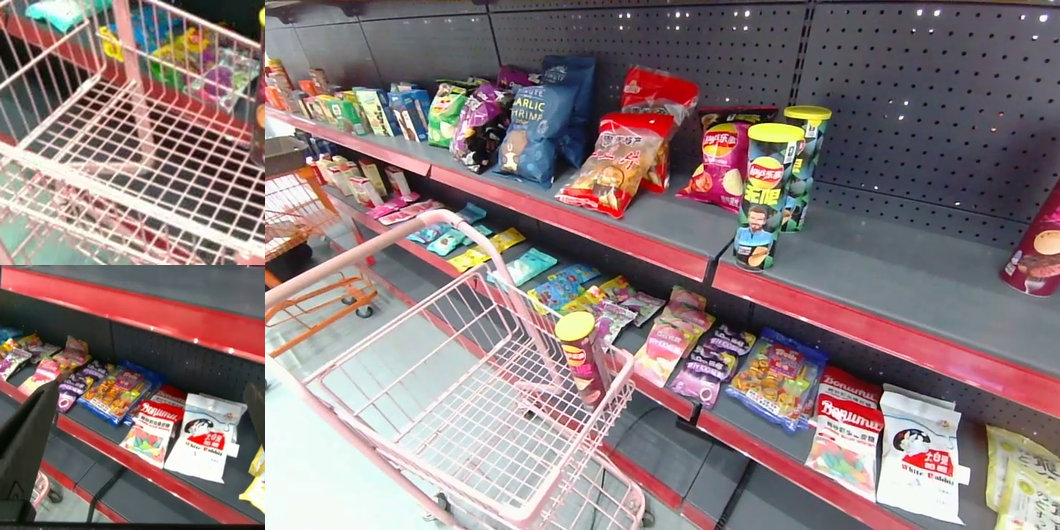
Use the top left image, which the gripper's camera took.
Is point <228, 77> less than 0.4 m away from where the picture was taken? No
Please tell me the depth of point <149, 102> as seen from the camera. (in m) 0.893 m or so.
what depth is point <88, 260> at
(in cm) 114.9 cm, roughly.
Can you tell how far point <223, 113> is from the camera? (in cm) 84.9 cm.
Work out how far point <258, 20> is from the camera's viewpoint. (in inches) The depth is 40.1 in.
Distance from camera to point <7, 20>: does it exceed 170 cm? No
